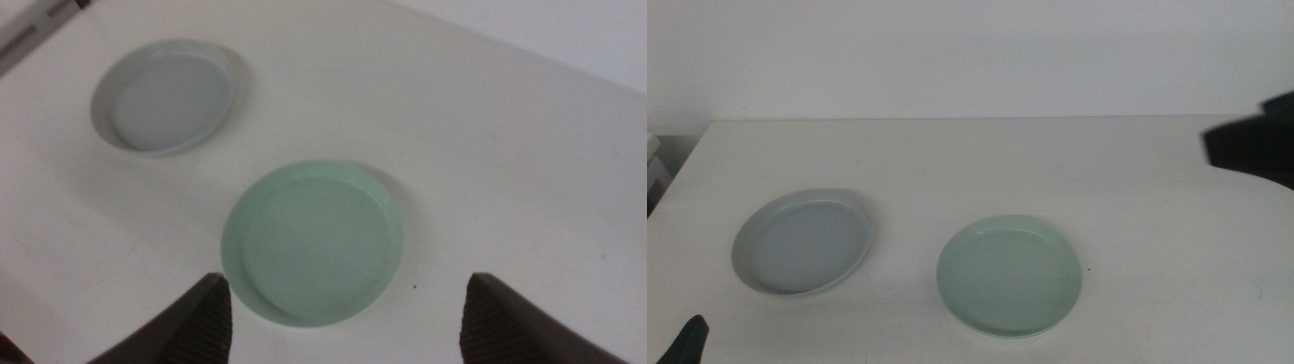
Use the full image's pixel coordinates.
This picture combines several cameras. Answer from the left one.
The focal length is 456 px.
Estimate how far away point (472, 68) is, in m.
0.57
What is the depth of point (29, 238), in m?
0.52
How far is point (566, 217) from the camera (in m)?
0.46
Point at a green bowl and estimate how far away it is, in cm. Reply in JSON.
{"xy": [314, 243], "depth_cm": 46.8}
